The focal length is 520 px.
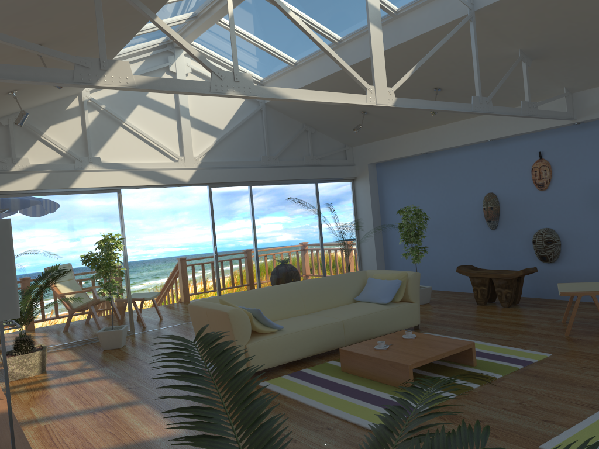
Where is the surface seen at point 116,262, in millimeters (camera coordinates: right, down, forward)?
(-2461, 506, 6962)

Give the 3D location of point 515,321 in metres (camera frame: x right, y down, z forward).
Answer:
(2.41, 1.08, 5.78)

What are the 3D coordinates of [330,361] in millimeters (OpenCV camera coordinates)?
(294, 1285, 4880)

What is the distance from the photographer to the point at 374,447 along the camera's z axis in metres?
1.24

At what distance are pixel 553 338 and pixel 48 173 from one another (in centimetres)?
597

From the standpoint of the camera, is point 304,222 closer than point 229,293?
No

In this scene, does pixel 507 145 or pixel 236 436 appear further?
pixel 507 145

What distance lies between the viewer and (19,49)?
3.93m

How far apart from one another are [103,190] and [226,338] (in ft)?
11.1

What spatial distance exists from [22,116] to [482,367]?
194 inches

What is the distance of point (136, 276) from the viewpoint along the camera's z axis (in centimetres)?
1359

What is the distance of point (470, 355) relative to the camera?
14.1 feet

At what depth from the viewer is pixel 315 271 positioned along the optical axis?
883cm

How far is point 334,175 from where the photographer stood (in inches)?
357

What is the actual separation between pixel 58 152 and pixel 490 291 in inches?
230

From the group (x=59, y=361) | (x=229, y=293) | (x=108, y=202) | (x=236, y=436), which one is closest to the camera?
(x=236, y=436)

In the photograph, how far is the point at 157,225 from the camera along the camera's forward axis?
13854 mm

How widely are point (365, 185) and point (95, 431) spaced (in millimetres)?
6515

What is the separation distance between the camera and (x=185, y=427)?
1237 millimetres

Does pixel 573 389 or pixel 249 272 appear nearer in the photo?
pixel 573 389

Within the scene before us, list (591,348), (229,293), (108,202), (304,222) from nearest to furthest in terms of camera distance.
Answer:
(591,348), (108,202), (229,293), (304,222)

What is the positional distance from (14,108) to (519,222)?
6528mm

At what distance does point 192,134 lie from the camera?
25.1ft
